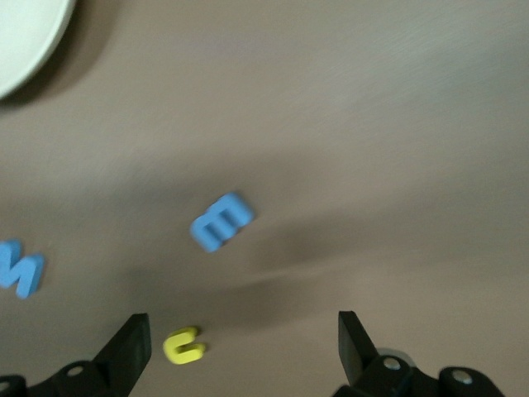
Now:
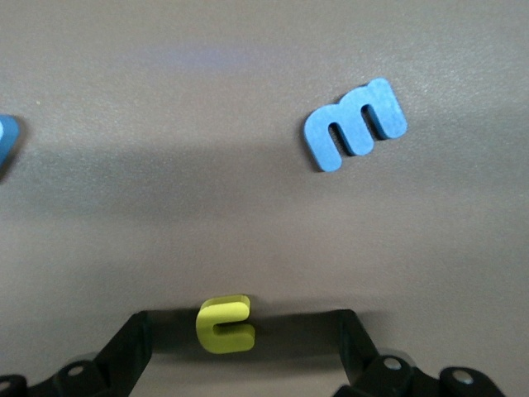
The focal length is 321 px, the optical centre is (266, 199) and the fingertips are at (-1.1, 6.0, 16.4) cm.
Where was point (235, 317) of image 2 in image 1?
[186, 341]
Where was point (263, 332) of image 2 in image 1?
[208, 346]
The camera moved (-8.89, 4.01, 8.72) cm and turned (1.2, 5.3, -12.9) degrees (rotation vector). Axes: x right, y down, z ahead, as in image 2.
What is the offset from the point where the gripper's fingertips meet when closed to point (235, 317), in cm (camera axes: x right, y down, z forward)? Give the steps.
In image 1: (186, 341)
Lens distortion: small
Without the rotation = (186, 341) rotated by (-1.2, -5.3, 12.9) degrees = (121, 328)
Disparity in x = 121 - 235 = -114 px
Pixels from centre = 121 - 266 = -145 px
Depth = (focal length * move right - pixels from centre * move ahead) / disparity = (321 * (-8.89) - (-145) * 8.72) / (-114) = (-2853.69 - (-1264.4)) / (-114) = -1589.29 / (-114) = 13.9 cm
Right of the camera = (x - centre x) * depth / focal length = (235 - 266) * 13.9 / 321 = -1.3 cm
Down from the camera = (y - centre y) * depth / focal length = (317 - 199) * 13.9 / 321 = 5.1 cm
Offset = (right, down, depth) - fingertips = (-1.3, 5.1, 13.9) - (-1.1, 6.0, 16.4) = (-0.2, -0.9, -2.5) cm
Is that point where the fingertips would close? maybe
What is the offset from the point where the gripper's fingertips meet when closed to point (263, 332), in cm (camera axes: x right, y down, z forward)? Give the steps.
In image 1: (208, 346)
Lens distortion: small
Without the rotation = (208, 346) rotated by (-1.2, -5.3, 12.9) degrees = (143, 337)
Disparity in x = 143 - 263 = -120 px
Pixels from centre = 143 - 266 = -123 px
Depth = (focal length * move right - pixels from centre * move ahead) / disparity = (321 * (-8.89) - (-123) * 8.72) / (-120) = (-2853.69 - (-1072.56)) / (-120) = -1781.13 / (-120) = 14.8 cm
Right of the camera = (x - centre x) * depth / focal length = (263 - 266) * 14.8 / 321 = -0.1 cm
Down from the camera = (y - centre y) * depth / focal length = (332 - 199) * 14.8 / 321 = 6.1 cm
Offset = (right, down, depth) - fingertips = (-0.1, 6.1, 14.8) - (-1.1, 6.0, 16.4) = (1.0, 0.1, -1.6) cm
Is that point where the fingertips would close? yes
